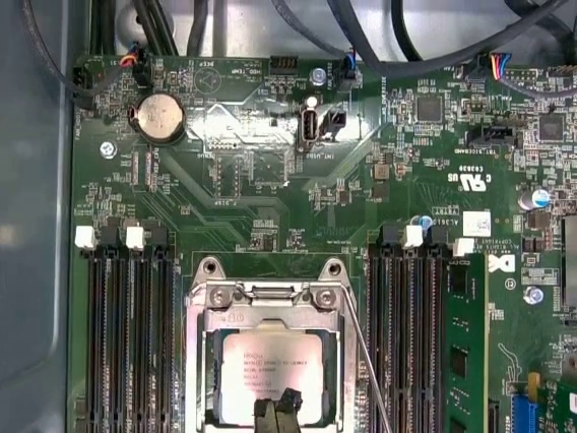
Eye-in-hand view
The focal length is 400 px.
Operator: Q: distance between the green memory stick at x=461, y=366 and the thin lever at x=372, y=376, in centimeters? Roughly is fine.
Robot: 4 centimeters
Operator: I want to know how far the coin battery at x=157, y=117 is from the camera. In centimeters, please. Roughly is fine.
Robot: 18 centimeters
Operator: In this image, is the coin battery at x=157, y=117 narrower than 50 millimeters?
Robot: Yes
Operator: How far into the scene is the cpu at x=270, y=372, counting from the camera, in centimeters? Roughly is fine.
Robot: 17 centimeters
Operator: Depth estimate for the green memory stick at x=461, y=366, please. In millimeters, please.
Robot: 164 millimeters
